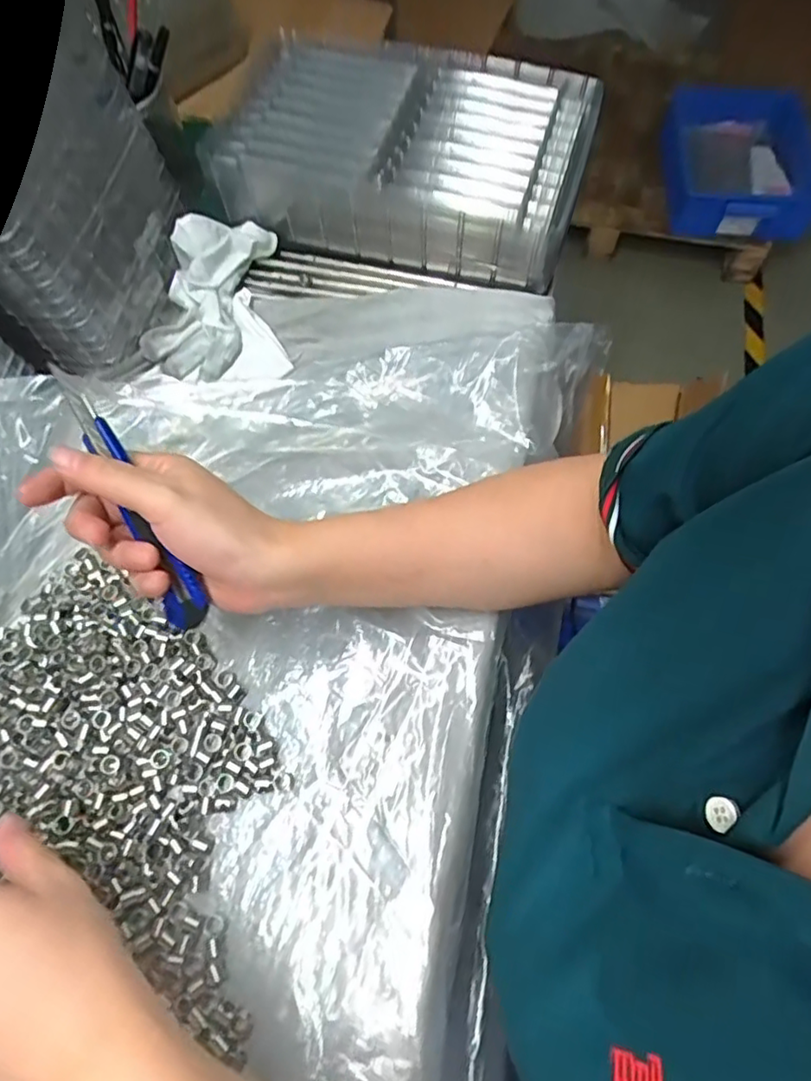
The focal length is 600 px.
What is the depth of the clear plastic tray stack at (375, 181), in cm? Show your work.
Edge pixels: (207, 128), (577, 202)
Real span across the line of sight: about 32.1 cm
Span in pixels = sqrt((577 - 207)^2 + (202 - 128)^2) = 377 px
Depth = focal length * real span / span in pixels = 600 * 32.1 / 377 = 51.1 cm
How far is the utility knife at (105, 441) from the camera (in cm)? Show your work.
Edge pixels: (59, 369), (184, 631)
Real span across the line of sight: about 14.8 cm
Span in pixels = sqrt((184 - 59)^2 + (631 - 369)^2) = 290 px
Depth = focal length * real span / span in pixels = 600 * 14.8 / 290 = 30.6 cm
